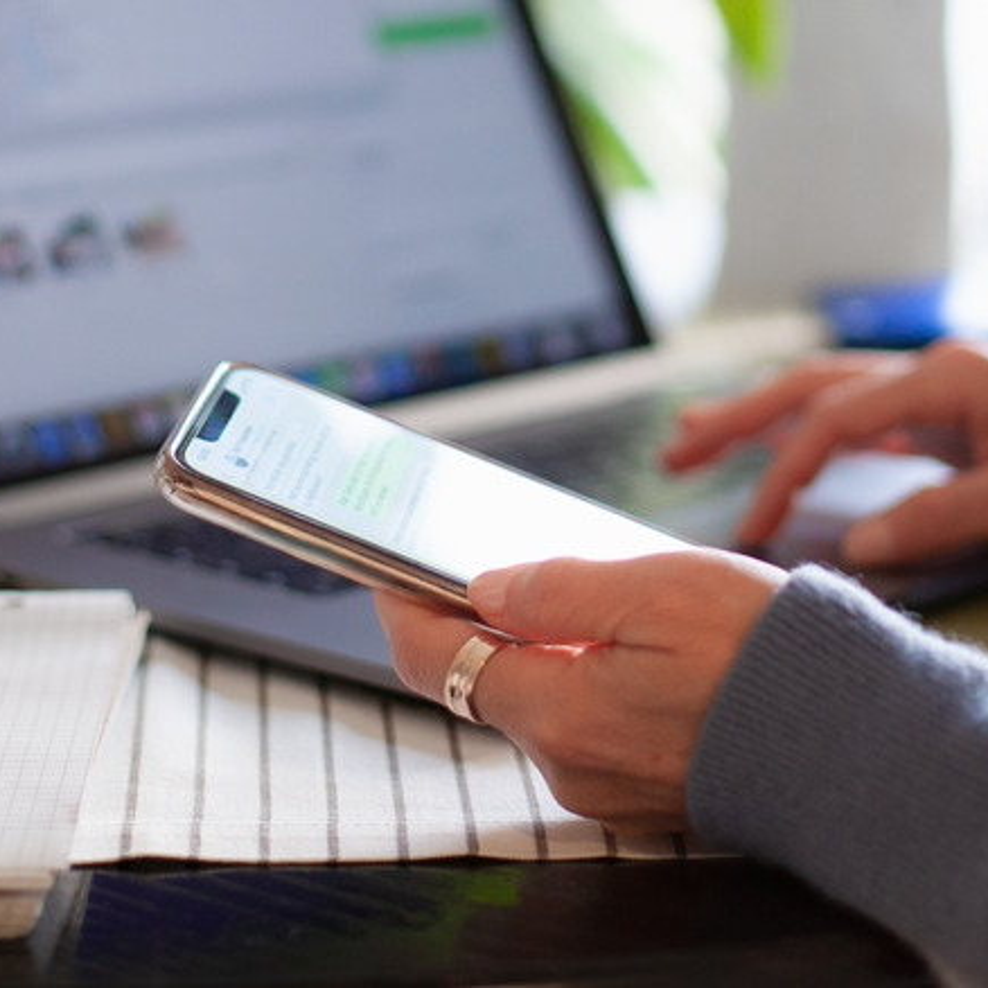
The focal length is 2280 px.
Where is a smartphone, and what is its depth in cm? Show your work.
Location: (375, 490)
Edges: (168, 440), (686, 544)
Size in the image = √((686 − 168)² + (544 − 440)²) = 528 px
Actual size ≈ 12.5 cm
Distance = focal length × actual size / size in the image = 2280 × 12.5 / 528 = 54.0 cm
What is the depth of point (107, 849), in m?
0.50
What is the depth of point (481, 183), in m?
0.79
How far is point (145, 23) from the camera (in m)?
0.72
